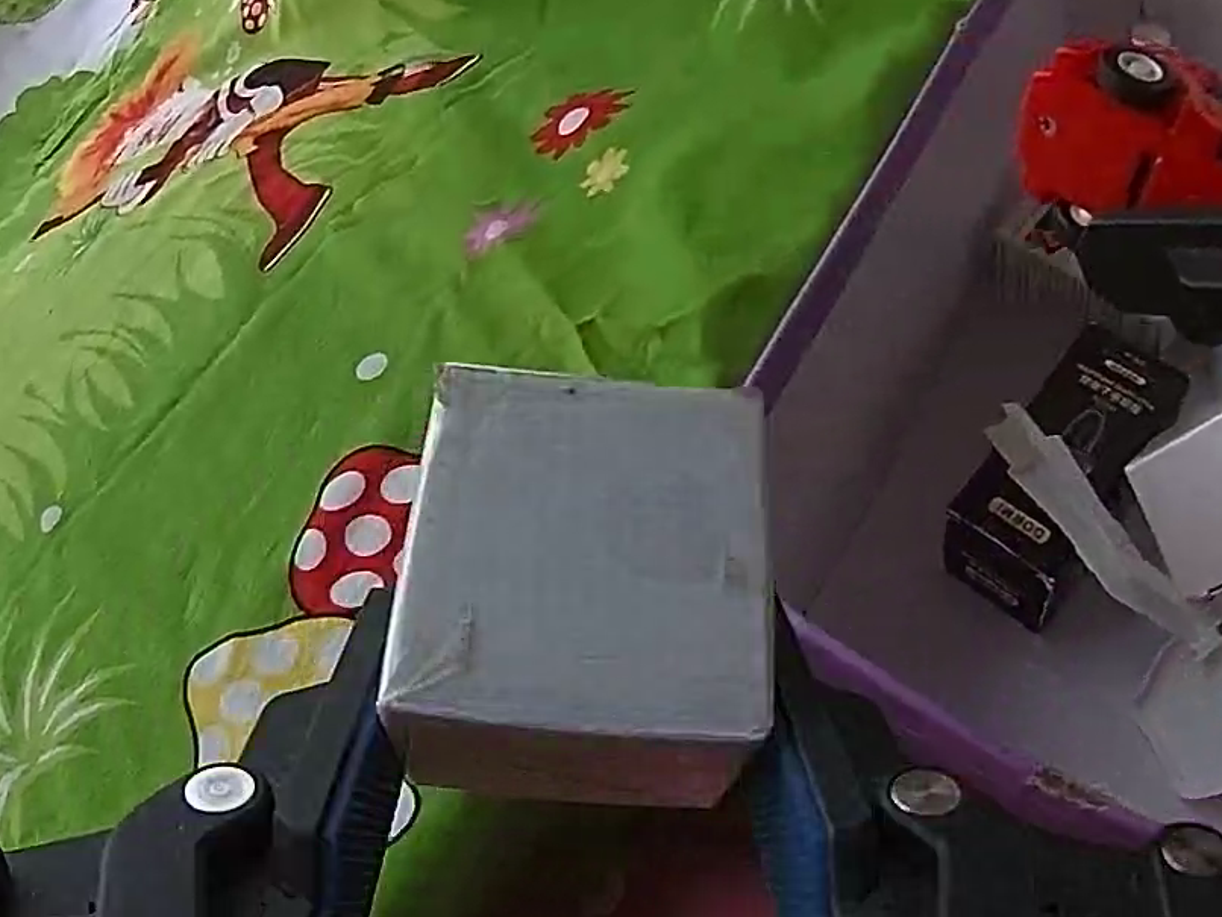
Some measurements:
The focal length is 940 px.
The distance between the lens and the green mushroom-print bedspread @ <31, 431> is 12.2 inches.
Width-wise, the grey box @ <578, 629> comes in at 1.5 inches.
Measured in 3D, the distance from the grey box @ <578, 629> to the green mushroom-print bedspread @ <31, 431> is 11.7 inches.
